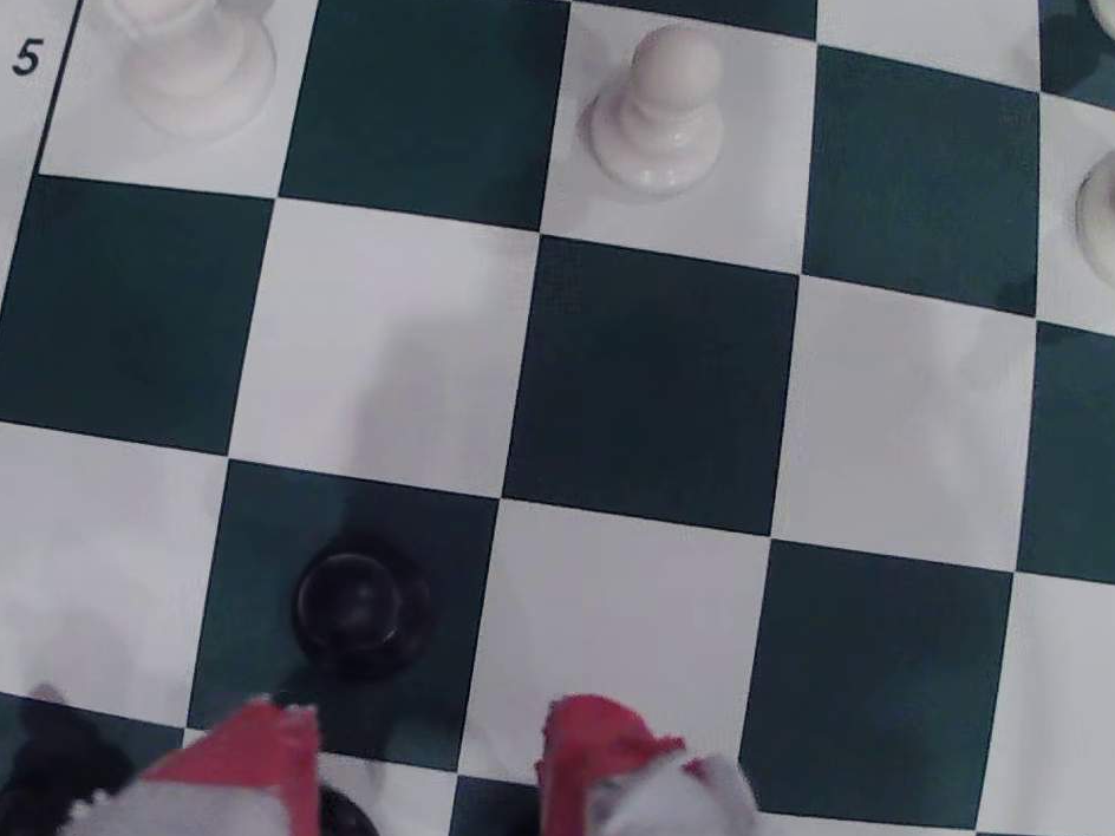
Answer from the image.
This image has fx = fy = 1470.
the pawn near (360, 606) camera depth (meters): 0.179
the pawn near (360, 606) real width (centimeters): 1.8
